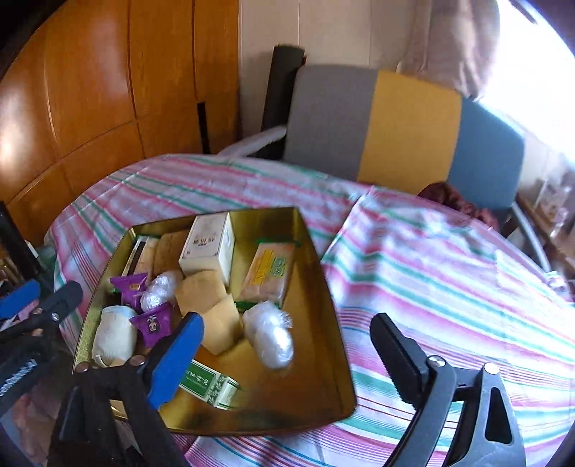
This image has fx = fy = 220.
Input: The green-and-white box @ (x=208, y=382) is how far from the spot at pixel (x=117, y=177)? [cm] Leave out the unit. (Use missing if it's out of view.)
Output: 78.0
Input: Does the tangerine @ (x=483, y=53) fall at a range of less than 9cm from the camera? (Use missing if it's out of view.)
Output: missing
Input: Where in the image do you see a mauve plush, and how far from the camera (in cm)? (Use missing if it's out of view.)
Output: missing
Input: camera to the spot at pixel (x=466, y=202) longer than camera to the spot at pixel (x=133, y=114)?
Output: No.
Input: Give a pixel on a cream box, and its distance along the optical axis in cm. (Use missing if it's out of view.)
Output: (x=208, y=244), 25.2cm
